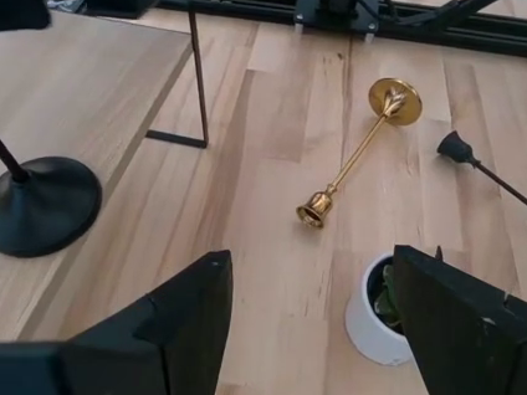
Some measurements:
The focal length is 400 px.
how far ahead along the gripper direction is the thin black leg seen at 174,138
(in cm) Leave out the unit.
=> 36.8
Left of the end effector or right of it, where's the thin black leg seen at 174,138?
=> left
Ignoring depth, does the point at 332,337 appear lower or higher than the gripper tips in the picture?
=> lower
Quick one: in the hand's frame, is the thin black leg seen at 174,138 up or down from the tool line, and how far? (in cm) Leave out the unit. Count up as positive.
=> -4.2
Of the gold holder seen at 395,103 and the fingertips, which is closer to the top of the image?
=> the gold holder seen at 395,103
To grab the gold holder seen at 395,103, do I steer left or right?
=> right
